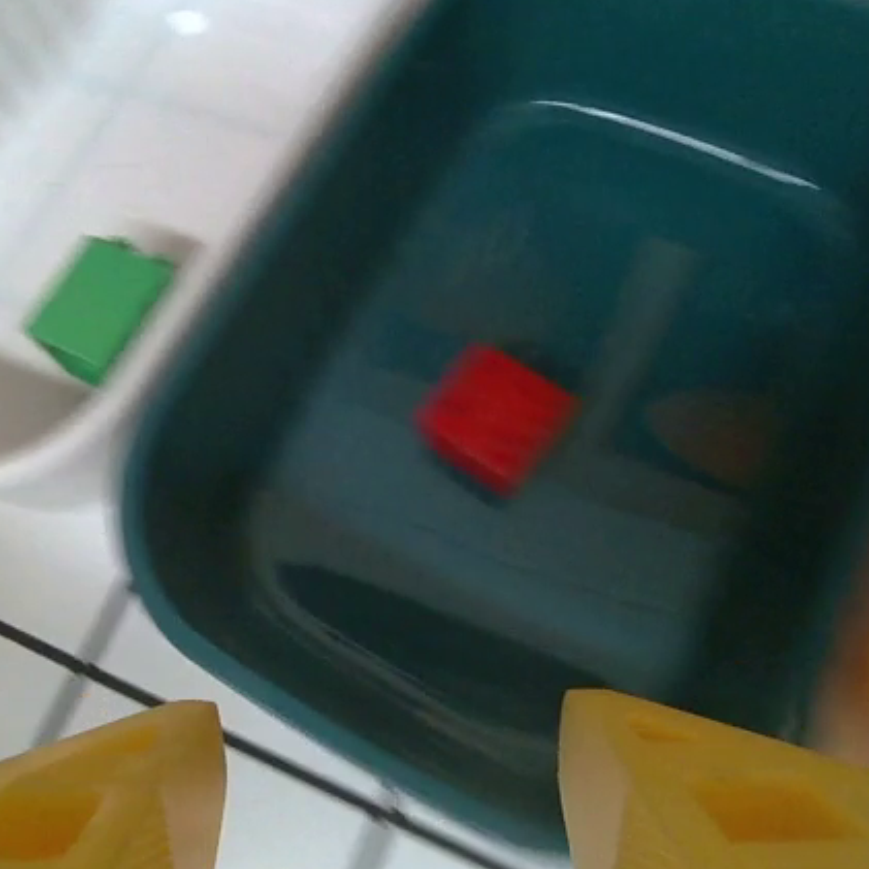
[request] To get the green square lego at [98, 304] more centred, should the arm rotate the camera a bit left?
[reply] Yes.
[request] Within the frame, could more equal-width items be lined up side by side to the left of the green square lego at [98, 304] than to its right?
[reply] No.
